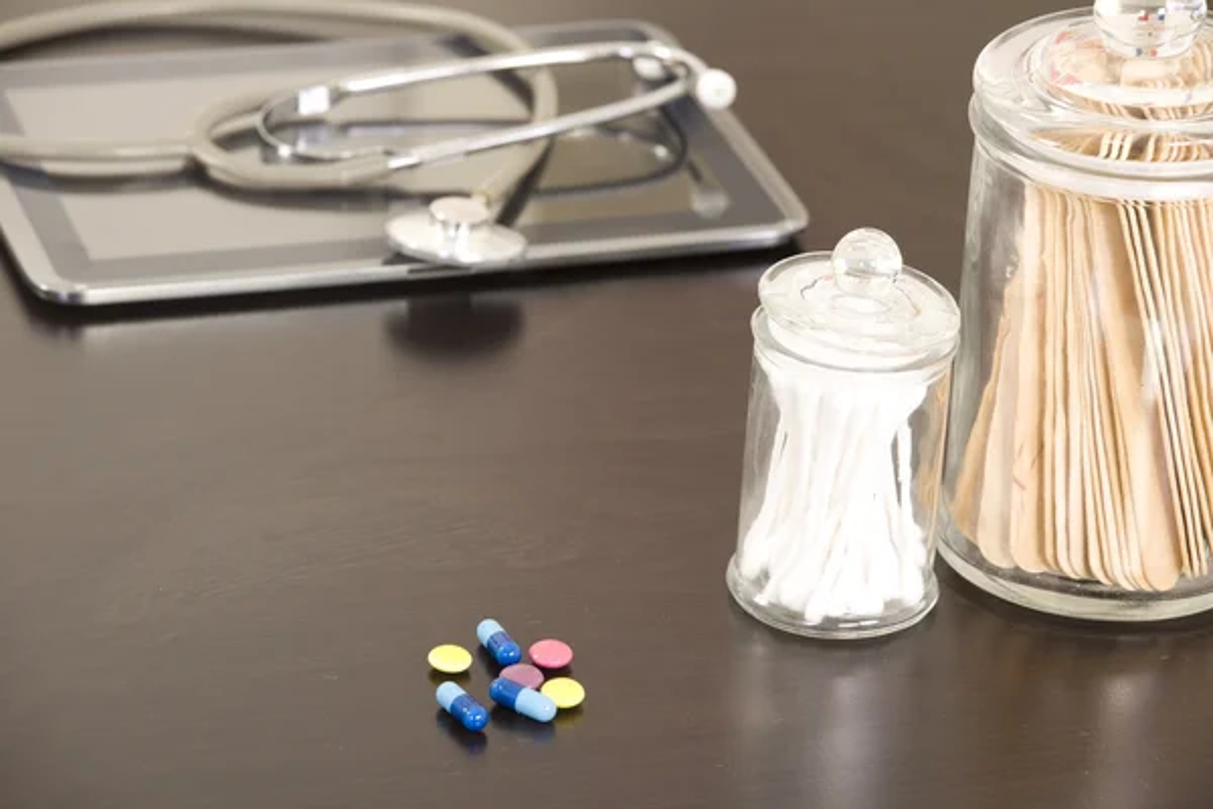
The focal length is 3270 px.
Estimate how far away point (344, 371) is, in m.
1.182
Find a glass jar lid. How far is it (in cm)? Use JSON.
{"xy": [860, 308], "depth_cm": 101.2}
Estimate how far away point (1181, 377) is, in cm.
101.4
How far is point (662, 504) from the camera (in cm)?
110.0
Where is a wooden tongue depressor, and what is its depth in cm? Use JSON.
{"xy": [1032, 385], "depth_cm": 102.9}
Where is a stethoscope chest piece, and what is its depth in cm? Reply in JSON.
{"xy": [455, 235], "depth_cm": 126.3}
